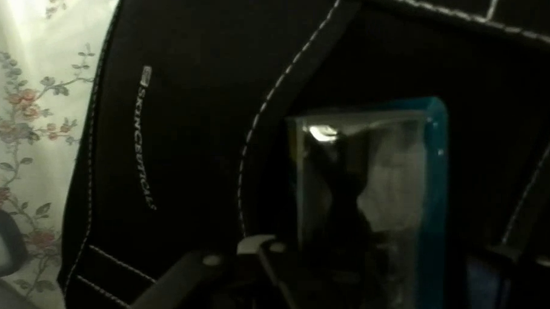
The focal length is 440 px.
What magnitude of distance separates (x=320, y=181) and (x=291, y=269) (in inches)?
1.40

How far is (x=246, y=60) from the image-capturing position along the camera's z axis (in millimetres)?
203

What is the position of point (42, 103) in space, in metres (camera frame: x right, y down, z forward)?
(-0.186, -0.041, 0.352)

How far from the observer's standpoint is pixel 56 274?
15.07 inches

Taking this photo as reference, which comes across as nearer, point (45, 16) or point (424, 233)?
point (424, 233)

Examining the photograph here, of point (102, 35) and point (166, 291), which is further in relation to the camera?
point (102, 35)

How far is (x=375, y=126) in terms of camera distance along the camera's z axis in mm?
135

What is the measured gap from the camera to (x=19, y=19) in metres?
0.336

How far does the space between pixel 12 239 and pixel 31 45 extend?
0.162 m

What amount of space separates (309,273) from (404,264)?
4.8 centimetres

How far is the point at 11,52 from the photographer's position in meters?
0.339

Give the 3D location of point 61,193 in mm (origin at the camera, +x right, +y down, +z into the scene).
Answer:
(-180, 33, 368)

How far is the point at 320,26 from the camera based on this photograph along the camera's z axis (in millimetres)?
182

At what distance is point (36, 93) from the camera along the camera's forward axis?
34.9 cm

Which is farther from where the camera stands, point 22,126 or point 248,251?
point 22,126

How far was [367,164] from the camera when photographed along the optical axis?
0.136 m
